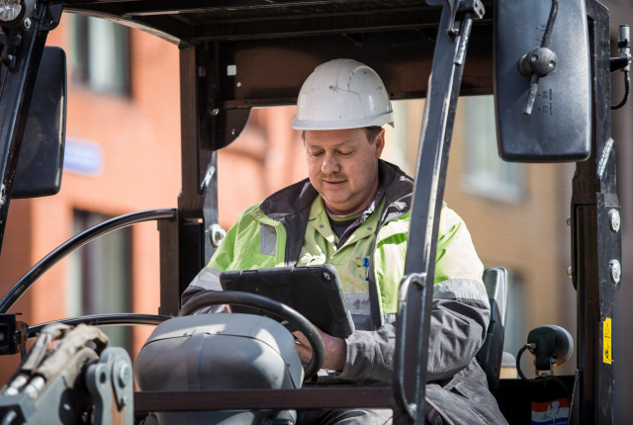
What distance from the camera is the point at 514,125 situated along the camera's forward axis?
4.00 meters

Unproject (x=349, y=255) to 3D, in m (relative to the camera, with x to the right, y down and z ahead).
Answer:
(0.12, 0.16, 5.77)

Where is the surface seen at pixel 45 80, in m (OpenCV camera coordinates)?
(-0.83, -0.41, 4.79)

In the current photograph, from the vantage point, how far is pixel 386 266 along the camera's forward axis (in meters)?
5.43

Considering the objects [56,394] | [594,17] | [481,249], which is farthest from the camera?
[481,249]

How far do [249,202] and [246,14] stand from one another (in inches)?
579

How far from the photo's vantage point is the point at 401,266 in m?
5.45

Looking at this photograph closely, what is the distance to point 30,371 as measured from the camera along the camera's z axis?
9.76 ft

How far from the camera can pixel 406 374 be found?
340 cm

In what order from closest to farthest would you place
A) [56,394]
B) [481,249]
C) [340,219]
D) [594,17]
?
1. [56,394]
2. [594,17]
3. [340,219]
4. [481,249]

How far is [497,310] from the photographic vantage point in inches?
244

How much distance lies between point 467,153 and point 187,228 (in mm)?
21662

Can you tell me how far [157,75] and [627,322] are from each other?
11.7 m

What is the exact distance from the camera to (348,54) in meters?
6.51

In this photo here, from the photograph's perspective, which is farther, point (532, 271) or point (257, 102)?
point (532, 271)

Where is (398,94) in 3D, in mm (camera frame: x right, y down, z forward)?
(340, -492, 6498)

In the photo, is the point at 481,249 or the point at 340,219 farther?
the point at 481,249

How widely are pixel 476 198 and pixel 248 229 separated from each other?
21.7 metres

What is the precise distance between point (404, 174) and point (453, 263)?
29.8 inches

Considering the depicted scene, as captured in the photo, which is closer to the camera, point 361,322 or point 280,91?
point 361,322

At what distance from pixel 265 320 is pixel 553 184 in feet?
87.7

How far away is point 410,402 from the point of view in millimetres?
3377

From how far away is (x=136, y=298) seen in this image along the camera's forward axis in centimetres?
1929
